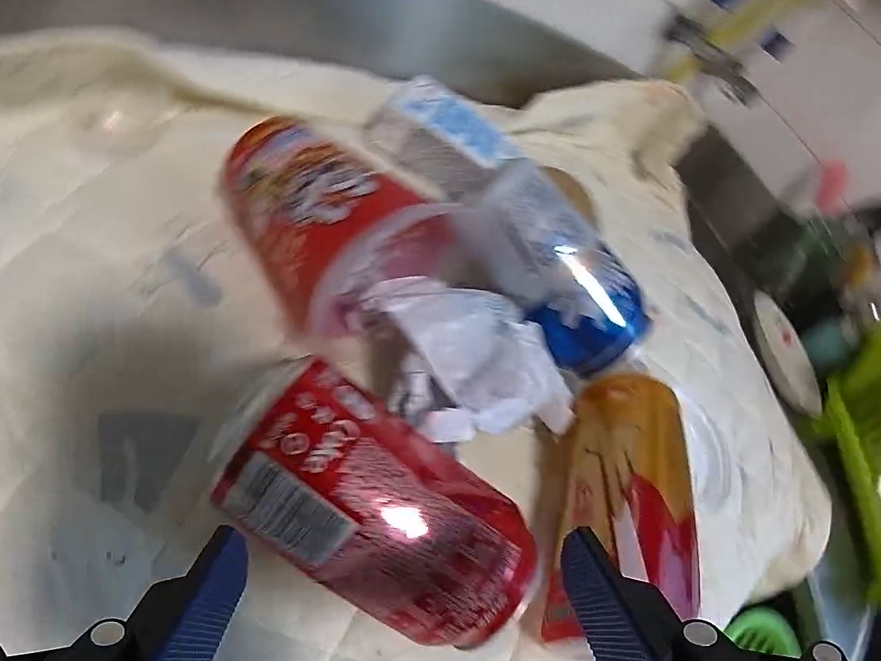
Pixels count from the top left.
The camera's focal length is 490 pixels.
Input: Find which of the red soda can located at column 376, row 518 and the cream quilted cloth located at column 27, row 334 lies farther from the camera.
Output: cream quilted cloth
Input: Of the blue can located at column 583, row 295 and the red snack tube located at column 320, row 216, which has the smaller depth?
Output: red snack tube
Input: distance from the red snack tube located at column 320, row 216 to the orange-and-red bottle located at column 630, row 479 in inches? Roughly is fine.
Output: 7
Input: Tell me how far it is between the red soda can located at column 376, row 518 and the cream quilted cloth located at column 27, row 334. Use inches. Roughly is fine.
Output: 7
